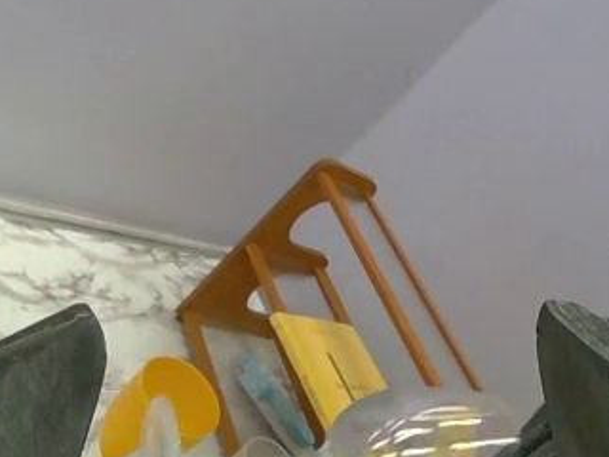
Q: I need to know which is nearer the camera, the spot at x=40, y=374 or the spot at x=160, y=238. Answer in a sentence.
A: From the camera's viewpoint, the closer of the spot at x=40, y=374 and the spot at x=160, y=238 is the spot at x=40, y=374.
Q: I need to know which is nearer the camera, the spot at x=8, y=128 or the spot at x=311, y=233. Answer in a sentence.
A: From the camera's viewpoint, the closer of the spot at x=8, y=128 and the spot at x=311, y=233 is the spot at x=8, y=128.
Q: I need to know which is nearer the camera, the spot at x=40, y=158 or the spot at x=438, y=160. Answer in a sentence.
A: From the camera's viewpoint, the closer of the spot at x=40, y=158 and the spot at x=438, y=160 is the spot at x=40, y=158.
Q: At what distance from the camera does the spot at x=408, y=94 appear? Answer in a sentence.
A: The distance between the lens and the spot at x=408, y=94 is 112.5 cm.
